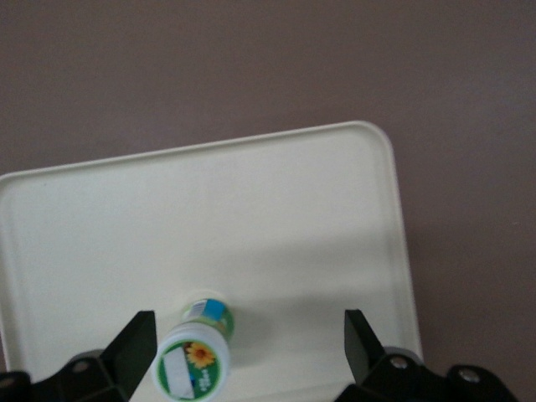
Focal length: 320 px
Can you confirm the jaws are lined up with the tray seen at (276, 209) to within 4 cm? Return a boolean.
true

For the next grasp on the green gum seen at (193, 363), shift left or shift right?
In this image, the green gum seen at (193, 363) sits on the gripper's left.

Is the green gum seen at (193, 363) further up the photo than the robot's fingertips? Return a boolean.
False.

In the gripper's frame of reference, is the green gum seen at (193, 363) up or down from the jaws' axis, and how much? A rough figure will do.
The up/down move of the end effector in its own frame that lines it up with the green gum seen at (193, 363) is 6 cm down.

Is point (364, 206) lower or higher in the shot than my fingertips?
In the shot, point (364, 206) appears higher than the fingertips.

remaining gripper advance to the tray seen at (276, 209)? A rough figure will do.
Along where the gripper points, the separation between its tips and the tray seen at (276, 209) is 16 cm.

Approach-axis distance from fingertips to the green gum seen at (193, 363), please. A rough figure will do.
In the pointing direction, the distance still to close between the jaws and the green gum seen at (193, 363) is 5 cm.

